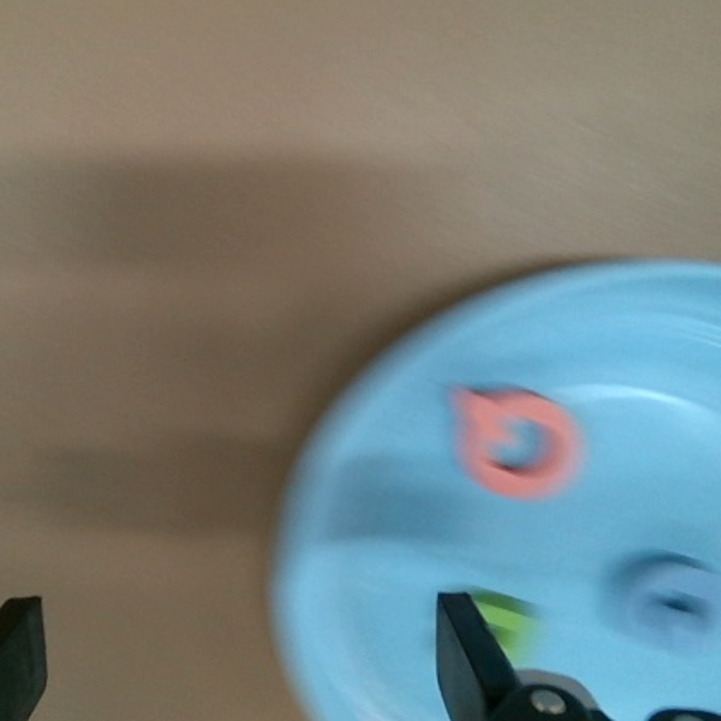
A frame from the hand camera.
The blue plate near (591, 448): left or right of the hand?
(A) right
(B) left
A

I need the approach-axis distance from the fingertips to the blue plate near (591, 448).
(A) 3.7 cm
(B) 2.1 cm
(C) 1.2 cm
A

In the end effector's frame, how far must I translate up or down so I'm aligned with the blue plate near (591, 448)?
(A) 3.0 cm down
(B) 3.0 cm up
B

